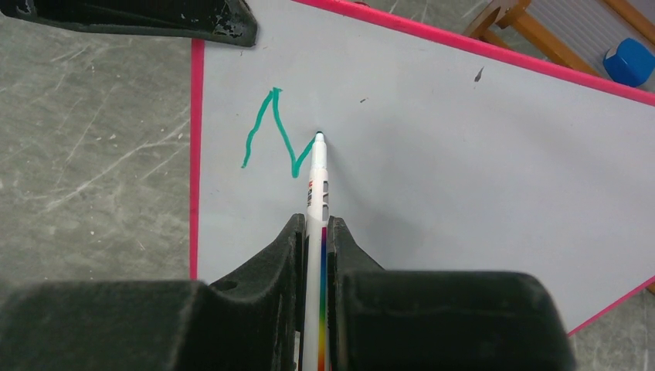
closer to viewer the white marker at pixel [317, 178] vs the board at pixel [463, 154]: The white marker.
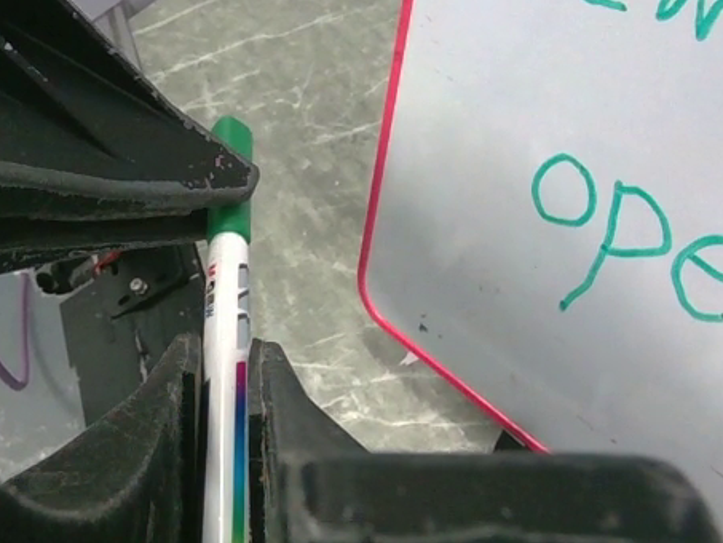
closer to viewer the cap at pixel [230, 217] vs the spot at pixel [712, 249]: The cap at pixel [230, 217].
